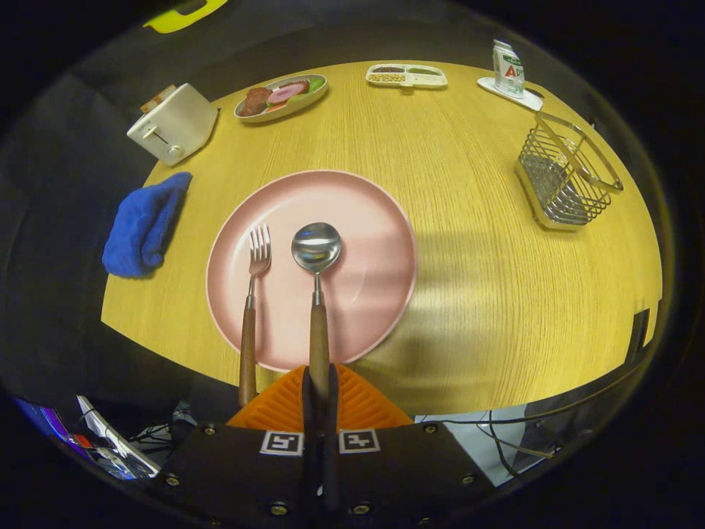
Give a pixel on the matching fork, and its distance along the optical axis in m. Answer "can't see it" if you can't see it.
(259,250), 0.22 metres
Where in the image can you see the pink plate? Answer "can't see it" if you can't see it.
(374,220)
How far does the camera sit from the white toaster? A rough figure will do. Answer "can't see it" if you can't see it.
0.26 metres
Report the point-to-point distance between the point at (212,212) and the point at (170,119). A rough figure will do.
0.25 metres
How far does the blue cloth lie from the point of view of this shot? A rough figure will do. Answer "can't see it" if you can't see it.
0.23 metres
